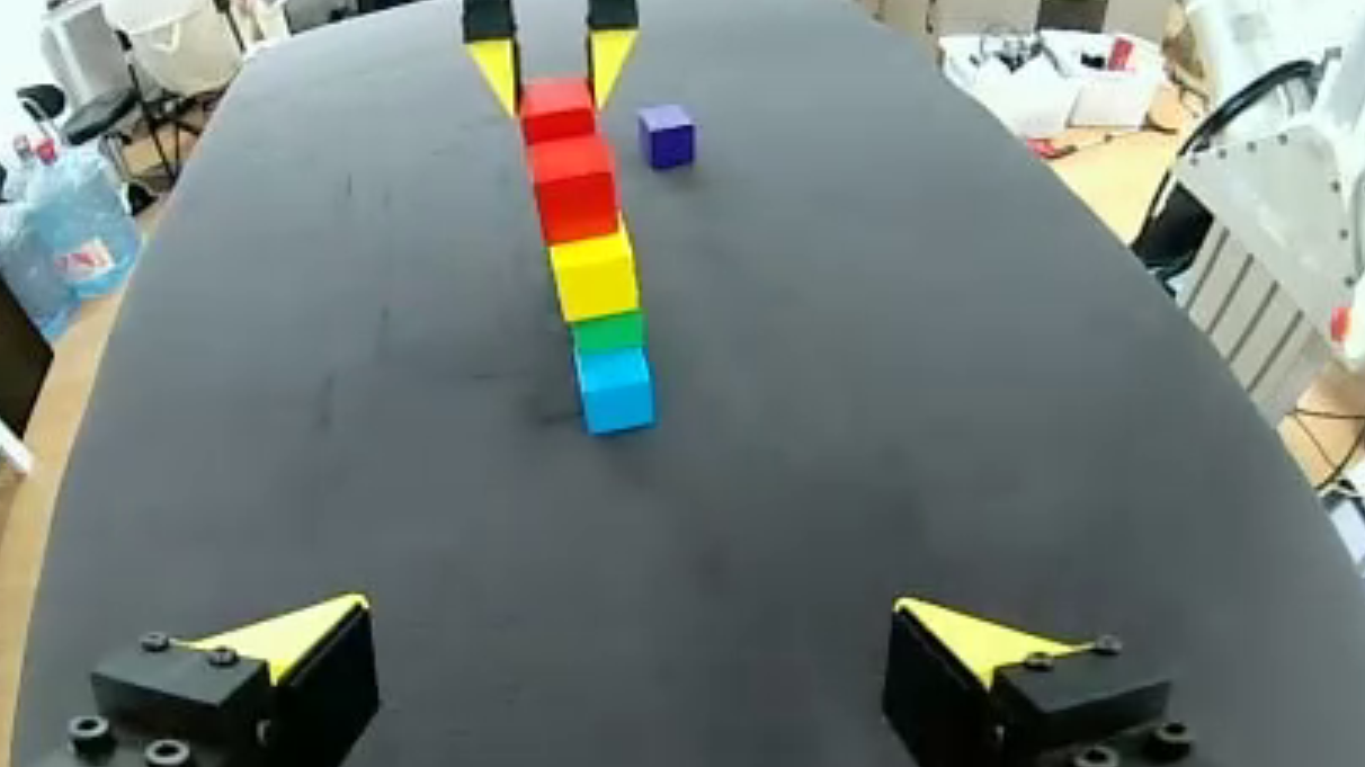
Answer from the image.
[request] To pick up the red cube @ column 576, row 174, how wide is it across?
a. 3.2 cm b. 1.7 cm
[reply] a
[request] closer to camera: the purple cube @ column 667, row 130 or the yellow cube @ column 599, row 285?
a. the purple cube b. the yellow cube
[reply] b
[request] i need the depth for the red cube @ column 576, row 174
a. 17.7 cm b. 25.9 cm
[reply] b
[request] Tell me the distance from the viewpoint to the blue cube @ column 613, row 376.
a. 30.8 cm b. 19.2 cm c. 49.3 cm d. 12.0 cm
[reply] a
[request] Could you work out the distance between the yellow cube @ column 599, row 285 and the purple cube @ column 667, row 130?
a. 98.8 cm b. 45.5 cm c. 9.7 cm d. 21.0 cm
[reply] d
